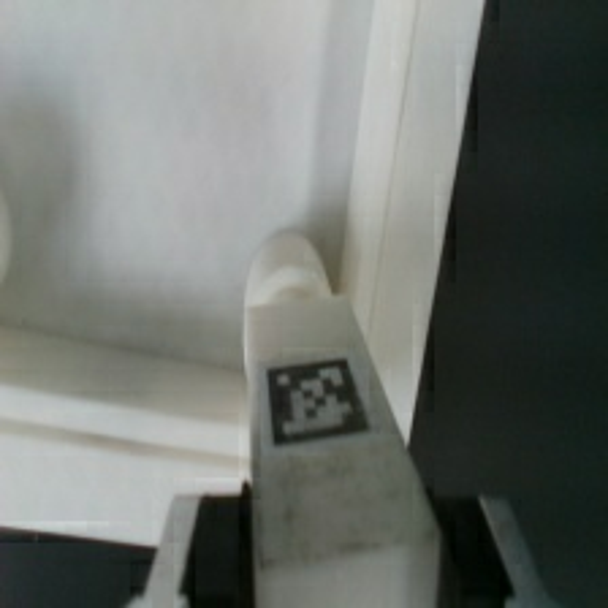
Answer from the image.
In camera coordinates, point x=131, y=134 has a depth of fifteen centimetres.
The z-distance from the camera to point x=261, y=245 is sixteen centimetres.
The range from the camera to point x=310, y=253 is fifteen centimetres.
